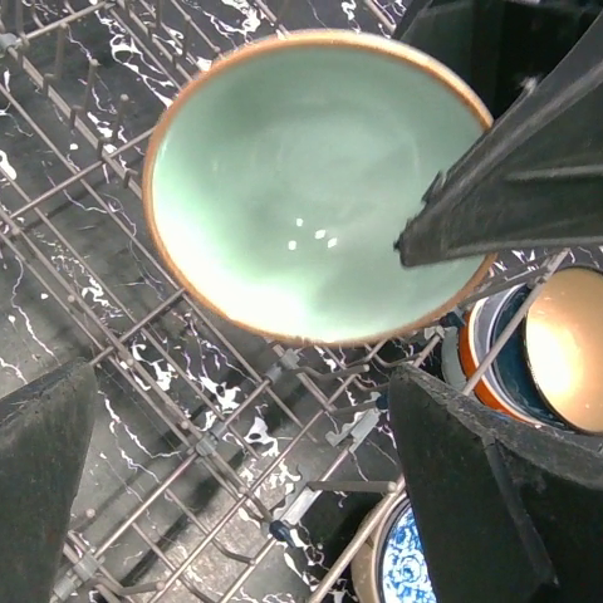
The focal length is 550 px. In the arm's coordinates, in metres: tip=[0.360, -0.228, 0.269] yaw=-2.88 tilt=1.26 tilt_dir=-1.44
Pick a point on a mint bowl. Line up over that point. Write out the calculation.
Mint bowl: at (292, 189)
Where the gripper would land: (101, 451)
Error right in the image ~ 0.024 m
Error up in the image ~ 0.071 m
Image right, in the arm's axes = (cos(yaw), sin(yaw)) = (cos(-2.88), sin(-2.88)) = (-0.966, -0.259)
Image up, in the arm's axes = (-sin(yaw), cos(yaw)) = (0.259, -0.966)
Move = error right * image right + error up * image up = 0.024 * (-0.966, -0.259) + 0.071 * (0.259, -0.966) = (-0.005, -0.075) m
New position = tip + move = (0.360, -0.228) + (-0.005, -0.075) = (0.355, -0.303) m
Length of the move = sqrt((-0.005)**2 + (-0.075)**2) = 0.075 m
Lined up already (within 0.02 m)? 0.075 >= 0.02, so no
